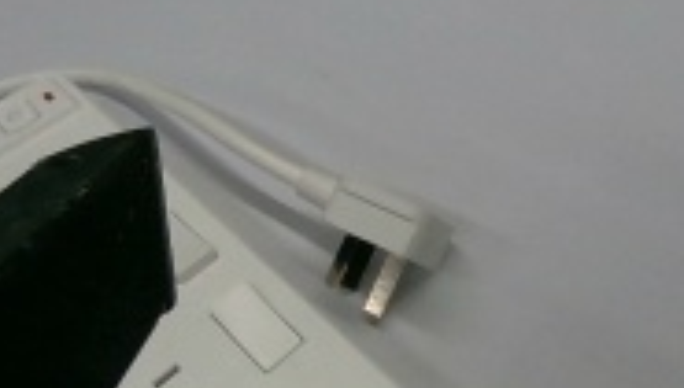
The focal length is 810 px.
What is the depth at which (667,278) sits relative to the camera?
25.0 centimetres

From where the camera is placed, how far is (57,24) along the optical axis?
16.16 inches

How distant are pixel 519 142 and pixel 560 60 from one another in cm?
5.0

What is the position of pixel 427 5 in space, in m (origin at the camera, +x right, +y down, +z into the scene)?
(0.040, -0.088, 0.367)

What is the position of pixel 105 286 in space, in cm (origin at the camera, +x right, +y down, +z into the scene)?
(-2.3, 0.9, 8.5)

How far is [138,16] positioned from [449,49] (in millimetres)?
157

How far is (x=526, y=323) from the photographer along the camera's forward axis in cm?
25.1

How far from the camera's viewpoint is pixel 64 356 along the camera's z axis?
79 millimetres

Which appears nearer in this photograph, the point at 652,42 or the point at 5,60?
the point at 652,42

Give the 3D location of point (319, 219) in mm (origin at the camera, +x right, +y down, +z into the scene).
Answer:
(-7, 9, 296)

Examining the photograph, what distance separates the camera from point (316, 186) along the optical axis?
0.889 ft

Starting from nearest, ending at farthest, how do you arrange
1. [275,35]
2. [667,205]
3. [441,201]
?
[667,205]
[441,201]
[275,35]

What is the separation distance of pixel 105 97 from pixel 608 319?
9.18 inches

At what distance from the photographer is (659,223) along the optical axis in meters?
0.263

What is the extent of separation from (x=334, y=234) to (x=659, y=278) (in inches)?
4.41

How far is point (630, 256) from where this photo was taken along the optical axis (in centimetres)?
25.8

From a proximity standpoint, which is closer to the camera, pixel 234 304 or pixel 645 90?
pixel 234 304

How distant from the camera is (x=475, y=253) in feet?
0.893

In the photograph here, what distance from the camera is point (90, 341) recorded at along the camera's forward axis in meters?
0.083

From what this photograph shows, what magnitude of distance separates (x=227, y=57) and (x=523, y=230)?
0.541 feet

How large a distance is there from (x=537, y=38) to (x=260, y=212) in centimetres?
13.9

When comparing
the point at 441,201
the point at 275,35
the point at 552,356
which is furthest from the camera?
the point at 275,35
